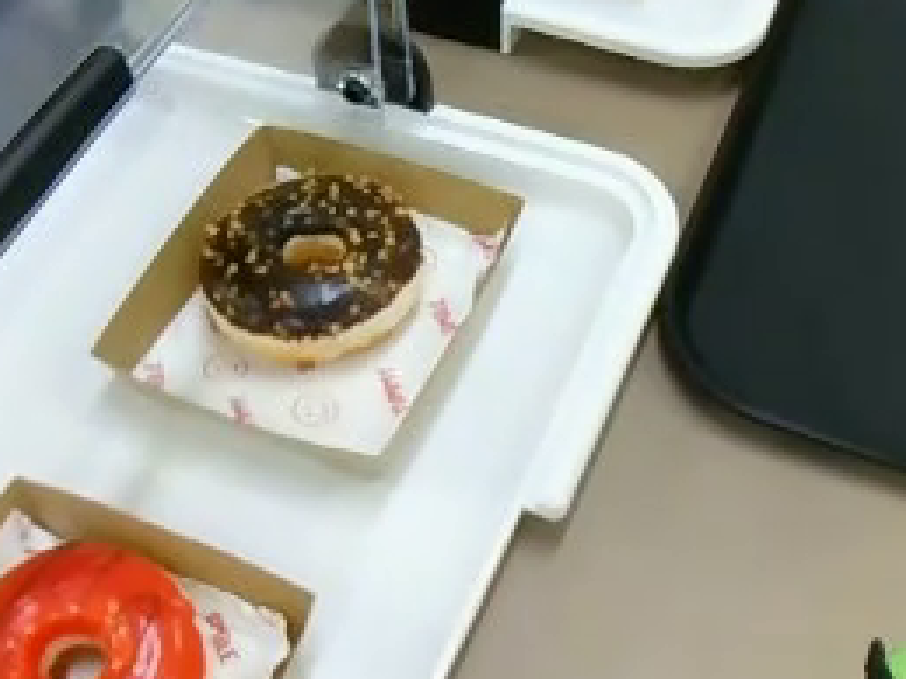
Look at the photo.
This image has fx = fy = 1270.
To pick up the chocolate donut at (313, 271), how wide is it across? Answer in a sentence.
The breadth of the chocolate donut at (313, 271) is about 9.0 cm.
The red-glazed donut at (78, 596) and the chocolate donut at (313, 271): which is further from the camera? Answer in a sentence.
Measured from the camera, the farther of the red-glazed donut at (78, 596) and the chocolate donut at (313, 271) is the chocolate donut.
Find the distance between the square brown cardboard tray at (71, 516) and the camera. Answer in a sentence.
The depth of the square brown cardboard tray at (71, 516) is 45.5 cm.
What distance separates the red-glazed donut at (78, 596) from the square brown cardboard tray at (71, 516)? Answer in a sentence.
The 3D distance between the red-glazed donut at (78, 596) and the square brown cardboard tray at (71, 516) comes to 4.3 cm.
